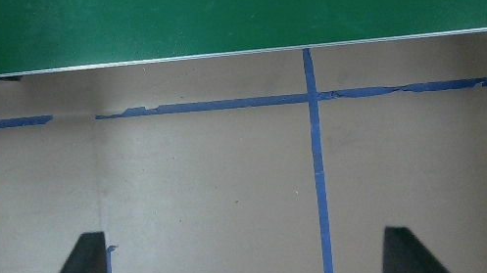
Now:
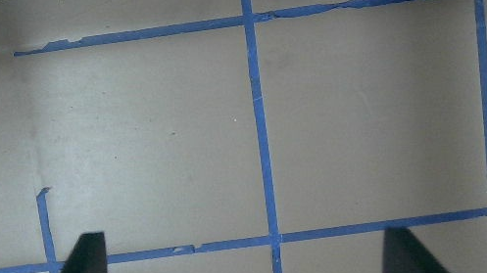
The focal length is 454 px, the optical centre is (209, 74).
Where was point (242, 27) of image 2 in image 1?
[306, 104]
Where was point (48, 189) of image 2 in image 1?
[114, 247]
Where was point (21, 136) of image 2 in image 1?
[94, 194]
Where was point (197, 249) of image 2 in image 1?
out of view
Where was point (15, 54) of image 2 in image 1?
[96, 117]
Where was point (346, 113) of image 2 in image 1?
[406, 193]
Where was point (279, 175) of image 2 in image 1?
[339, 251]
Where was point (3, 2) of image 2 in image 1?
[91, 70]
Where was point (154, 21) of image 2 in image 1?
[225, 94]
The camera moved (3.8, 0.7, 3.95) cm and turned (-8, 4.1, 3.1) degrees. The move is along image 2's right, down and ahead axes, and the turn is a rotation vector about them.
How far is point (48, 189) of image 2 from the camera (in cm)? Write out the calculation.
In image 1: (114, 247)
Lens distortion: small
Without the rotation = (114, 247) rotated by (8, -4.1, -3.1) degrees = (92, 185)
Parallax in x = 92 - 48 = 44 px
Pixels from centre = 92 - 209 = -117 px
Depth = (focal length * move right - pixels from centre * move ahead) / parallax = (454 * 3.8 - (-117) * 3.95) / 44 = (1725.2 - (-462.15)) / 44 = 2187.35 / 44 = 49.7 cm
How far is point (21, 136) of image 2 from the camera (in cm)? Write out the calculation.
In image 1: (94, 194)
Lens distortion: small
Without the rotation = (94, 194) rotated by (8, -4.1, -3.1) degrees = (67, 137)
Parallax in x = 67 - 21 = 46 px
Pixels from centre = 67 - 209 = -142 px
Depth = (focal length * move right - pixels from centre * move ahead) / parallax = (454 * 3.8 - (-142) * 3.95) / 46 = (1725.2 - (-560.9)) / 46 = 2286.1 / 46 = 49.7 cm
